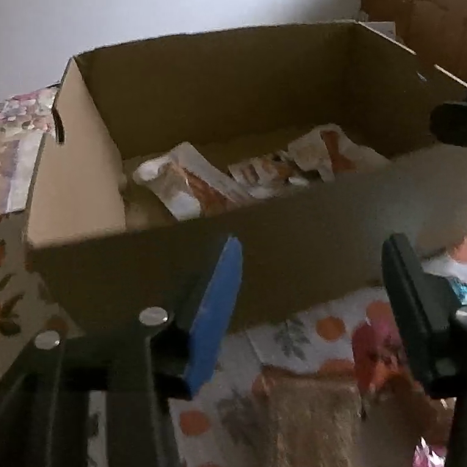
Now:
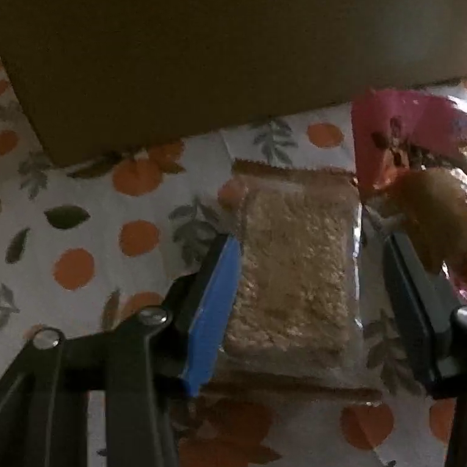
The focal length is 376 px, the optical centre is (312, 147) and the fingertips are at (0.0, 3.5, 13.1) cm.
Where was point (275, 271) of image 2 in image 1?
[300, 450]
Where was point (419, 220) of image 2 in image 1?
[406, 401]
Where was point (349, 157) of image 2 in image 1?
[349, 349]
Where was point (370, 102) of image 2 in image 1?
[366, 327]
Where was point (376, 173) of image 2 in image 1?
[371, 378]
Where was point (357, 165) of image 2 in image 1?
[355, 364]
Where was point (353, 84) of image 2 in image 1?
[353, 275]
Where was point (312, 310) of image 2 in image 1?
out of view
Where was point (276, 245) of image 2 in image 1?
[300, 432]
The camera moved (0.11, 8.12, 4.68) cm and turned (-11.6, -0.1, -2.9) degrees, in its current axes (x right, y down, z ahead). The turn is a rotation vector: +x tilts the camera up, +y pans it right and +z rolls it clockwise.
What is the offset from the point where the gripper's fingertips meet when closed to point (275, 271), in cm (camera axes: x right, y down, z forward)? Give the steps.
Same point in image 1: (300, 450)
Lens distortion: too large to triangulate
Depth by eye ≈ 13.1 cm
Right of the camera ≈ -1.3 cm
Down from the camera ≈ 4.5 cm
From the fingertips = (right, down, depth) − fingertips = (-1.3, 4.5, 13.1) − (0.0, 3.5, 13.1) = (-1.3, 1.0, 0.0) cm
Is that point where the fingertips would close? yes
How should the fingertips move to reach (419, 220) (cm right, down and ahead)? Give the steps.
Same point in image 1: (406, 401)
Lens distortion: too large to triangulate
Depth by eye ≈ 14.8 cm
Right of the camera ≈ 4.4 cm
Down from the camera ≈ 3.0 cm
From the fingertips = (right, down, depth) − fingertips = (4.4, 3.0, 14.8) − (0.0, 3.5, 13.1) = (4.4, -0.5, 1.7) cm
Is that point where the fingertips would close? no
